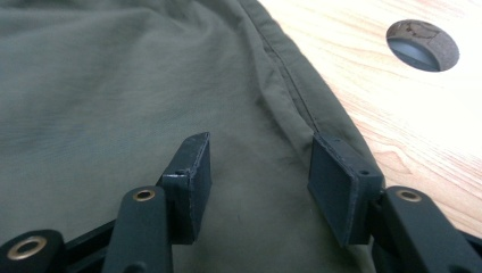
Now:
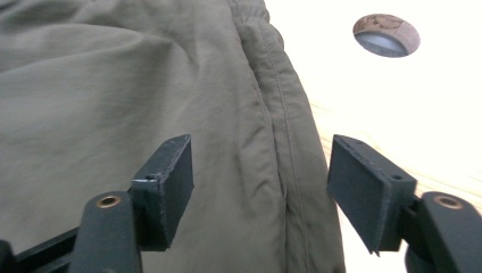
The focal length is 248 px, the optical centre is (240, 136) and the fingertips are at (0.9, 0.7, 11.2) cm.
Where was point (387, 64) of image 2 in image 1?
[419, 76]
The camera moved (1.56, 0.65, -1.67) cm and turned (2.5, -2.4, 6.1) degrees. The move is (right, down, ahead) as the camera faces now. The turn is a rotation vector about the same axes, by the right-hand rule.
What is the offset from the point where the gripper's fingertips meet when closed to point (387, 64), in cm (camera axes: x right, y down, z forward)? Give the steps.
Match in image 1: (419, 76)
Lens distortion: small
Corrected for the turn = (419, 76) rotated by (-2.5, 2.4, -6.1) degrees = (426, 66)
Disparity in x = 426 - 387 = 39 px
Pixels from centre = 426 - 240 = 186 px
Depth = (focal length * move right - pixels from centre * move ahead) / disparity = (248 * 1.56 - 186 * (-1.67)) / 39 = (386.88 - (-310.62)) / 39 = 697.5 / 39 = 17.9 cm
Right of the camera = (x - centre x) * depth / focal length = (387 - 240) * 17.9 / 248 = 10.6 cm
Down from the camera = (y - centre y) * depth / focal length = (64 - 136) * 17.9 / 248 = -5.2 cm
From the fingertips = (right, down, depth) - fingertips = (10.6, -5.2, 17.9) - (0.9, 0.7, 11.2) = (9.7, -5.9, 6.7) cm
Between the fingers? no
